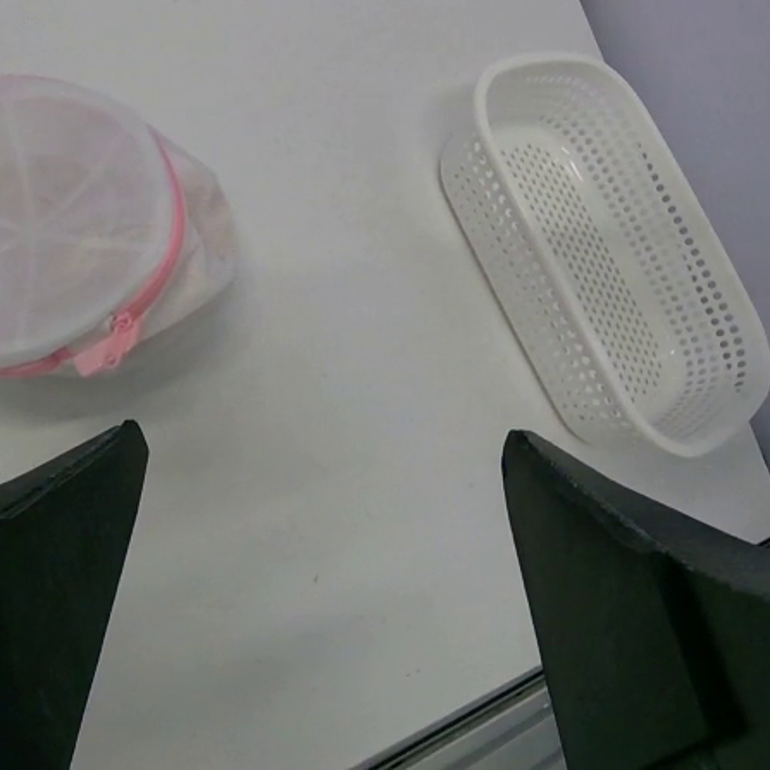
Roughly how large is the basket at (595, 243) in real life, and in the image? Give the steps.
Physical size ≈ 34.6 cm
Edges: (499, 64), (704, 451)
Apparent size = √((704 − 499)² + (451 − 64)²) = 438 px
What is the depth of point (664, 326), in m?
0.670
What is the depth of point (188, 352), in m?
0.427
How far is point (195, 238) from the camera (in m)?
0.340
